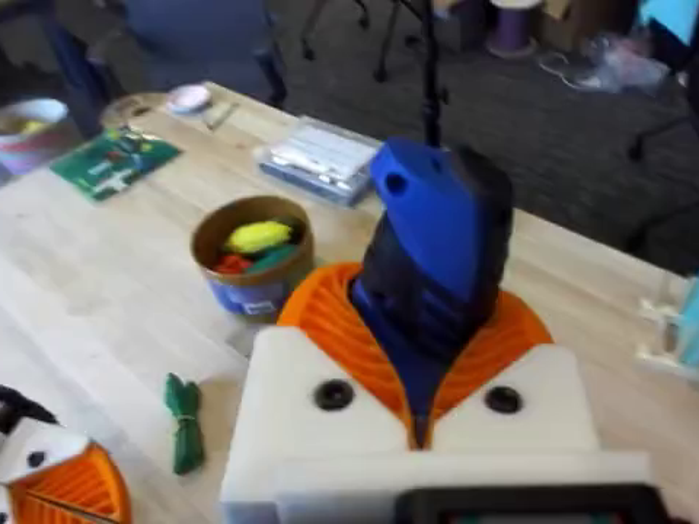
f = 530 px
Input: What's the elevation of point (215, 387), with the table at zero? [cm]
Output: 0.0 cm
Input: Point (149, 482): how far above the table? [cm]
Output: 0.0 cm
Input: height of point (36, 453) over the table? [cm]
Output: 18.1 cm
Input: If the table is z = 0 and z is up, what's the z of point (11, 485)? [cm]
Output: 18.1 cm
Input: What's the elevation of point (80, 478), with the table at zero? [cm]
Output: 17.7 cm
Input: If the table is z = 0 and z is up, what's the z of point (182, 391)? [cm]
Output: 1.8 cm
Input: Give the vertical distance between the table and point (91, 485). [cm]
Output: 17.5 cm
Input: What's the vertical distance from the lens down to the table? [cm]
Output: 50.3 cm
